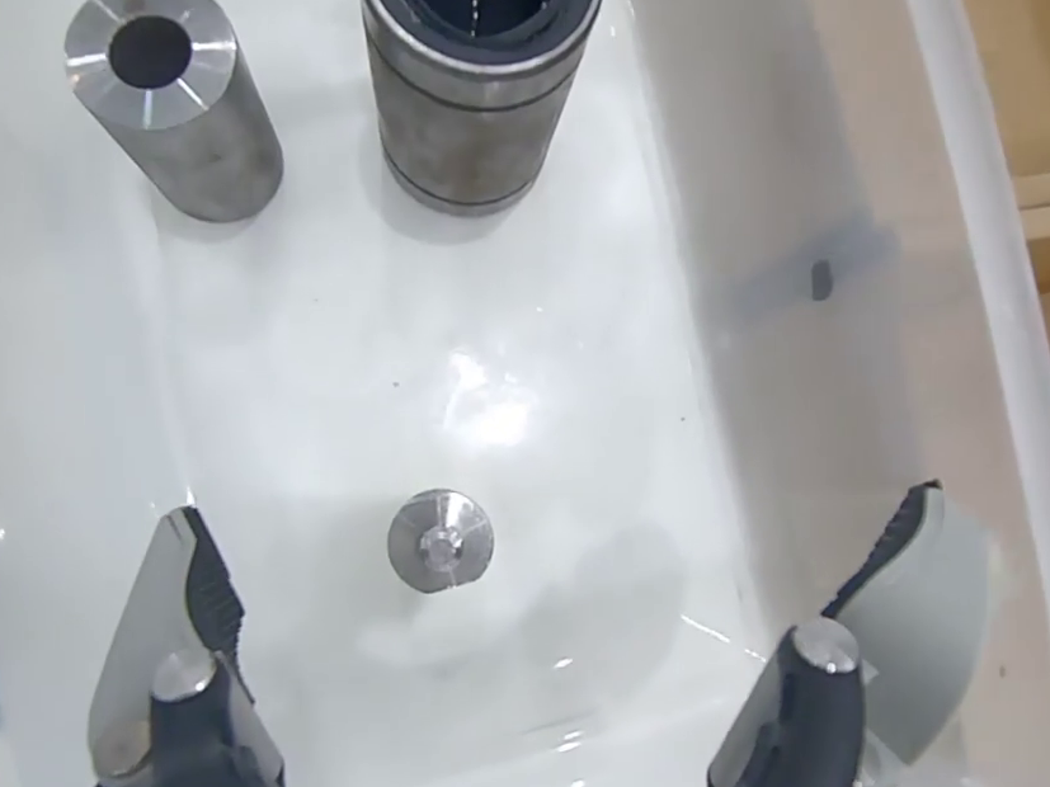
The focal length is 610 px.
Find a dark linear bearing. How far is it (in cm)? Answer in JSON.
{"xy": [476, 70], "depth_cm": 12.1}
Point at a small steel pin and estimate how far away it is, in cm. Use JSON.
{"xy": [443, 540], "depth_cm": 14.1}
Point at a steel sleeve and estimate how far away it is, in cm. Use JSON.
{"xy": [174, 113], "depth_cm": 13.2}
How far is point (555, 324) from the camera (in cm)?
19.4
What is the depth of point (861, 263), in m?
0.13
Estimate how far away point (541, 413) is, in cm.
19.3
